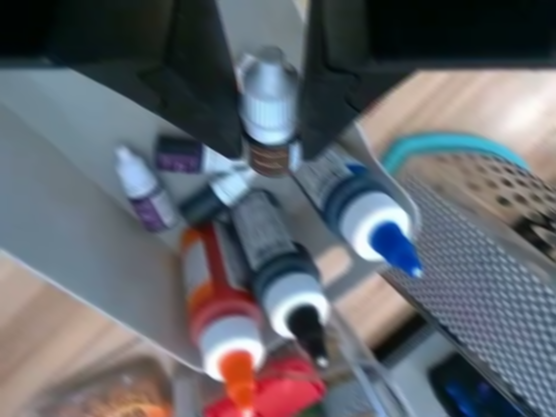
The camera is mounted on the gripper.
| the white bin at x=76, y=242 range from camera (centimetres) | 17 |
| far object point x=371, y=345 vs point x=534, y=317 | point x=371, y=345 |
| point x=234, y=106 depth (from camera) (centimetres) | 9 |
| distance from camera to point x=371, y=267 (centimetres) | 20 |
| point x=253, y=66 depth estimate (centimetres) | 9 |
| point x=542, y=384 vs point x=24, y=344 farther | point x=24, y=344 |
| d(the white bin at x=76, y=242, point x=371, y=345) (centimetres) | 30 |
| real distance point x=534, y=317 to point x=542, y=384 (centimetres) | 3 |
